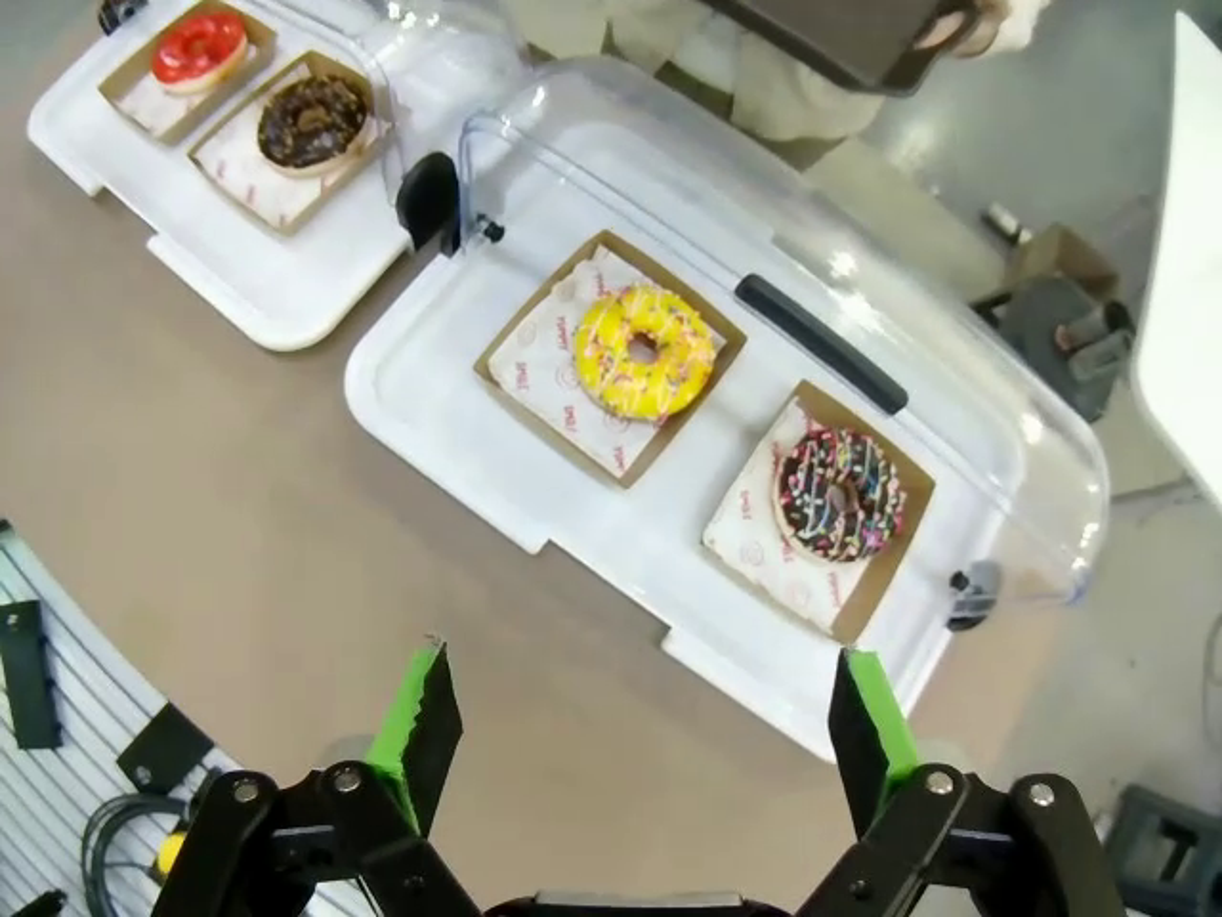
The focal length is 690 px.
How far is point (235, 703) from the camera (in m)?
0.404
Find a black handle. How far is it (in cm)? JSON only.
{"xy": [757, 295], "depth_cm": 29.2}
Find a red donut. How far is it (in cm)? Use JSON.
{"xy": [201, 48], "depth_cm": 45.2}
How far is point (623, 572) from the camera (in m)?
0.449
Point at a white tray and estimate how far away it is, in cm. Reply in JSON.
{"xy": [417, 396], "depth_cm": 44.8}
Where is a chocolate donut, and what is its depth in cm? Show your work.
Position in the image: (837, 505)
Edge pixels: (834, 561), (845, 431)
Apparent span = sqrt((845 - 834)^2 + (561 - 431)^2) = 130 px
Real span: about 8.9 cm
Depth = focal length * real span / apparent span = 690 * 8.9 / 130 = 47.2 cm
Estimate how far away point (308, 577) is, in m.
0.428
